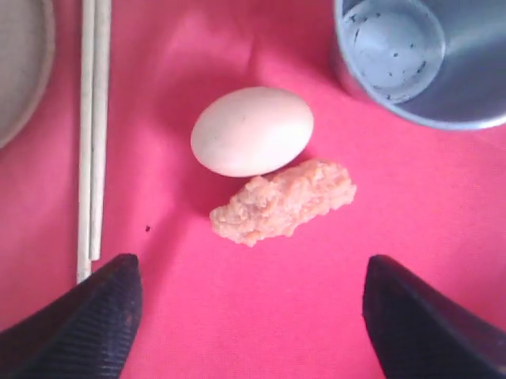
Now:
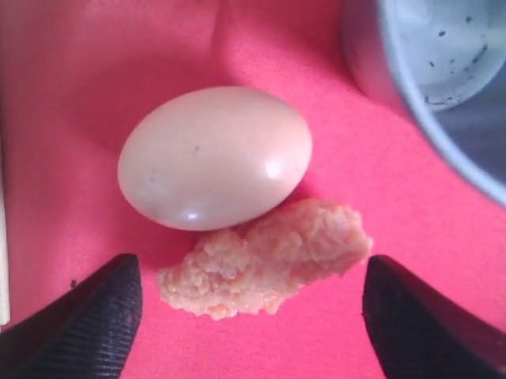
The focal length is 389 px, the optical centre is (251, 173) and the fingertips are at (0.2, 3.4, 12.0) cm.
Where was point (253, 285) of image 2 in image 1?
[277, 211]
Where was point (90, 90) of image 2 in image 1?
[169, 95]
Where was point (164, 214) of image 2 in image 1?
[220, 164]
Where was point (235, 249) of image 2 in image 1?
[265, 186]
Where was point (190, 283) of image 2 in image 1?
[235, 213]
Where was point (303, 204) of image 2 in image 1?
[308, 161]
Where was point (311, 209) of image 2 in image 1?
[314, 163]
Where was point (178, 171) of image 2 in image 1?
[231, 134]
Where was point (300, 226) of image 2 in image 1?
[307, 173]
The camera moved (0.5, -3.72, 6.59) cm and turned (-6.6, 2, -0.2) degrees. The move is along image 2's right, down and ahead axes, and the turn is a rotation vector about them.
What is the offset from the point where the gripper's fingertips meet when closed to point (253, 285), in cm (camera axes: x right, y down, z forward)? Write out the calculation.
Same point in image 1: (277, 211)
Lens distortion: small
With the camera's turn undone = (277, 211) rotated by (6.6, -2, 0.2) degrees = (263, 166)
Disparity in y = 166 - 285 = -119 px
Pixels from centre = 166 - 173 = -7 px
Depth = (focal length · move down - pixels from centre · move ahead) / disparity = (389 · (-3.72) - (-7) · 6.59) / (-119) = (-1447.08 - (-46.13)) / (-119) = -1400.95 / (-119) = 11.8 cm
Right of the camera = (x - centre x) · depth / focal length = (253 - 251) · 11.8 / 389 = 0.1 cm
Down from the camera = (y - centre y) · depth / focal length = (285 - 173) · 11.8 / 389 = 3.4 cm
Offset = (right, down, depth) - fingertips = (0.1, 3.4, 11.8) - (0.2, 3.4, 12.0) = (-0.1, 0.0, -0.2) cm
Between the fingers? yes
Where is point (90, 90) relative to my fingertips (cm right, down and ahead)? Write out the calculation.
Same point in image 1: (169, 95)
Lens distortion: small
With the camera's turn undone = (169, 95) rotated by (6.6, -2, 0.2) degrees = (152, 46)
Disparity in x = 152 - 90 = 62 px
Pixels from centre = 152 - 251 = -99 px
Depth = (focal length · move right - pixels from centre · move ahead) / disparity = (389 · 0.5 - (-99) · 6.59) / 62 = (194.5 - (-652.41)) / 62 = 846.91 / 62 = 13.7 cm
Right of the camera = (x - centre x) · depth / focal length = (90 - 251) · 13.7 / 389 = -5.7 cm
Down from the camera = (y - centre y) · depth / focal length = (90 - 173) · 13.7 / 389 = -2.9 cm
Offset = (right, down, depth) - fingertips = (-5.7, -2.9, 13.7) - (0.2, 3.4, 12.0) = (-5.9, -6.3, 1.7) cm
Between the fingers? no
